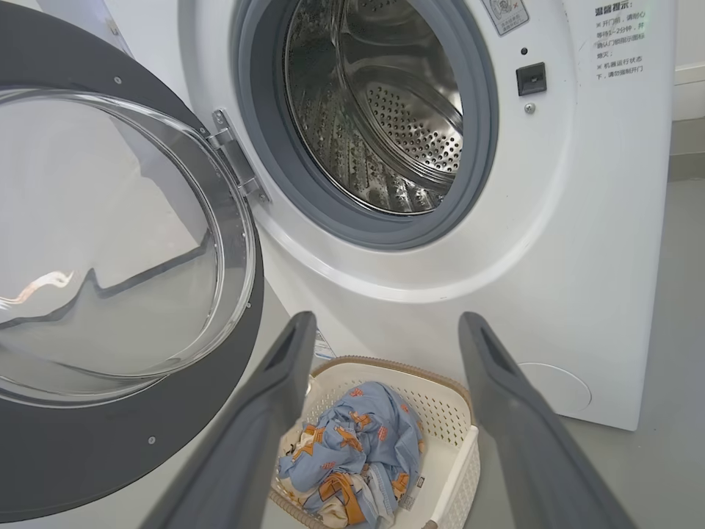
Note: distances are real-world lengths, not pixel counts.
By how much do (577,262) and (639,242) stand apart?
0.052 metres

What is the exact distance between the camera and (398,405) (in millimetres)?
492

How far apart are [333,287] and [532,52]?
388 millimetres

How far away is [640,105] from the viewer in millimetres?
218

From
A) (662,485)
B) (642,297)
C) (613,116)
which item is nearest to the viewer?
(613,116)

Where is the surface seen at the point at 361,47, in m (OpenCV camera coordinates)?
(0.015, -0.365, 0.595)

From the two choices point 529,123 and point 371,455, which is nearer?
point 529,123

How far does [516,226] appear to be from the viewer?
1.121ft

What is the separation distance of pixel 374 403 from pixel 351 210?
26.7 centimetres

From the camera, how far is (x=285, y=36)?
1.392 ft

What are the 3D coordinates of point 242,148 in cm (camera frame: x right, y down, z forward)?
(-14.6, -15.4, 48.4)

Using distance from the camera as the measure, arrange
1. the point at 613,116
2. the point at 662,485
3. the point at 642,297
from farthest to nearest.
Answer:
the point at 662,485 → the point at 642,297 → the point at 613,116

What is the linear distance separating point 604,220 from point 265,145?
379 millimetres

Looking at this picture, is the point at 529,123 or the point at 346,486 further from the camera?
the point at 346,486

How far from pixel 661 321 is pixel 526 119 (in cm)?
46.0

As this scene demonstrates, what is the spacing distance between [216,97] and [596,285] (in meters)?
0.480

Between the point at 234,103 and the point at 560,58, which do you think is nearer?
the point at 560,58

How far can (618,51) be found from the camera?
0.209 meters

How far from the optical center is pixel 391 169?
2.216 ft

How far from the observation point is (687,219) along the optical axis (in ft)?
2.200

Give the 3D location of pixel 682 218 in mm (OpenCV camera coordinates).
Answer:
(677, -94, 678)

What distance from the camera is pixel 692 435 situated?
0.388m

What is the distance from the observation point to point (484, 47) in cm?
26.9
